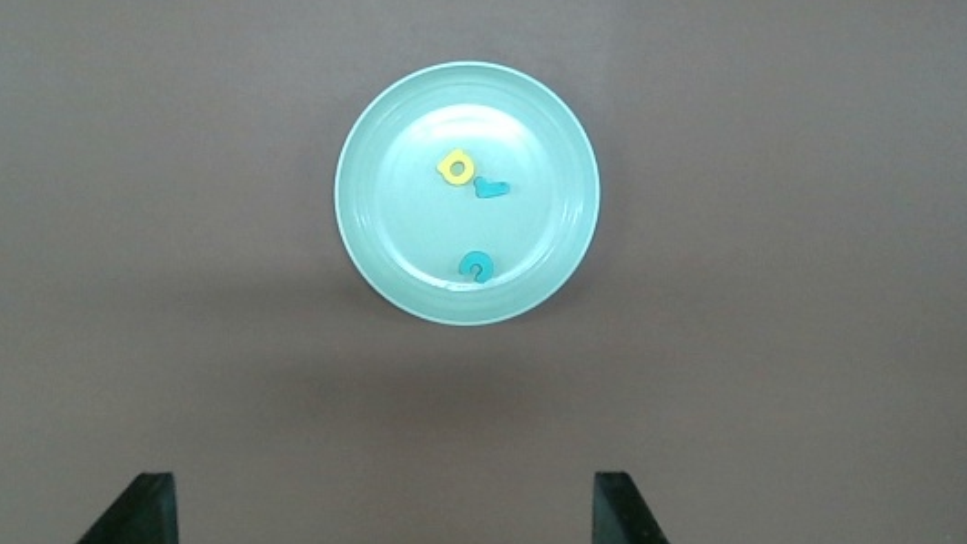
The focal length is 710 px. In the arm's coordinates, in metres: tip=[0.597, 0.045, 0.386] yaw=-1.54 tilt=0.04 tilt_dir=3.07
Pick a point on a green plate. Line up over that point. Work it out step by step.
Green plate: pixel (468, 177)
Where the gripper would land: (421, 238)
Error right in the picture ≈ 0.037 m
Error up in the picture ≈ 0.046 m
Picture right, in the arm's axes = (cos(yaw), sin(yaw)) = (cos(-1.54), sin(-1.54)) = (0.031, -1.000)
Picture up, in the arm's axes = (-sin(yaw), cos(yaw)) = (1.000, 0.031)
Move = error right * picture right + error up * picture up = 0.037 * (0.031, -1.000) + 0.046 * (1.000, 0.031) = (0.047, -0.036) m
Goal = tip + move = (0.597, 0.045) + (0.047, -0.036) = (0.644, 0.009) m
Distance to move = sqrt(0.047^2 + (-0.036)^2) = 0.059 m
Lined up before moving (within 0.02 m)? 0.059 >= 0.02, so no
